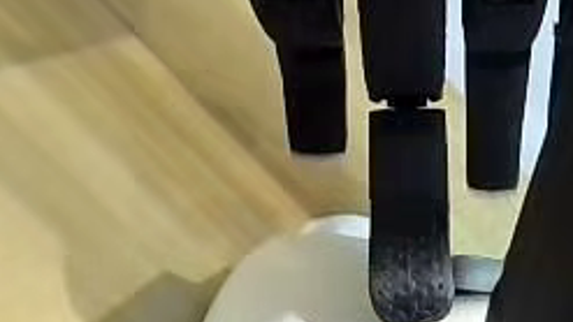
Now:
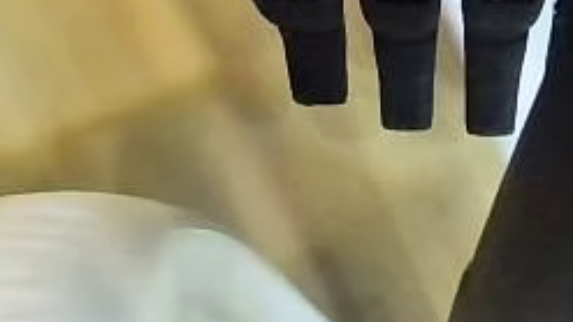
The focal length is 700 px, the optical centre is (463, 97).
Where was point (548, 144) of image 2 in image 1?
on the gripper
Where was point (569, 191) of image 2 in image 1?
on the gripper
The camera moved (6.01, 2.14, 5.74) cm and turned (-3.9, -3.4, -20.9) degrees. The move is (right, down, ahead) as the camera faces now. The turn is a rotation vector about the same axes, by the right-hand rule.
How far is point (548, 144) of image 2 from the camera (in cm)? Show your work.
Same point in image 1: it moves with the camera, so can't triangulate
Depth by eye ≈ 6.9 cm
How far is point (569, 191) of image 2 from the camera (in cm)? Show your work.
Same point in image 1: it moves with the camera, so can't triangulate
Depth by eye ≈ 6.7 cm
